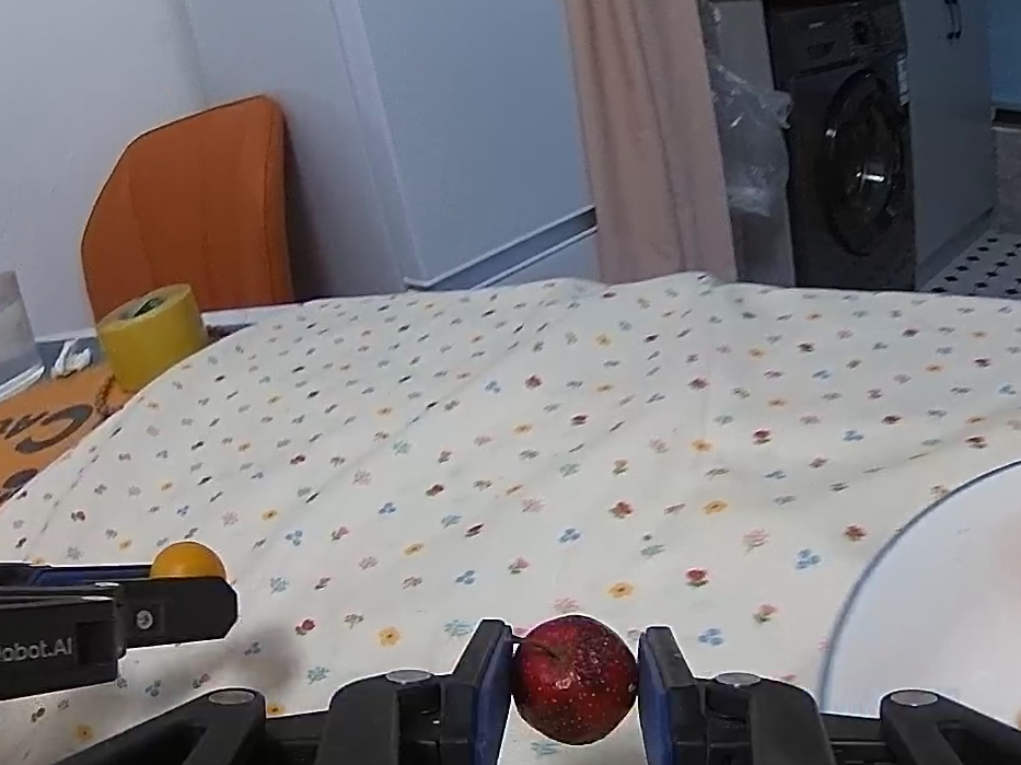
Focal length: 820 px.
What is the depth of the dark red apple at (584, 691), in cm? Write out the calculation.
Physical span ≈ 2.2 cm
Edges: (527, 633), (618, 725)
Apparent span = √((618 − 527)² + (725 − 633)²) = 129 px
Depth = focal length × physical span ÷ apparent span = 820 × 2.2 ÷ 129 = 14.0 cm
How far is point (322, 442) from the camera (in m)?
0.398
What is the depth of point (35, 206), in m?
1.090
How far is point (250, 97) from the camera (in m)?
1.079
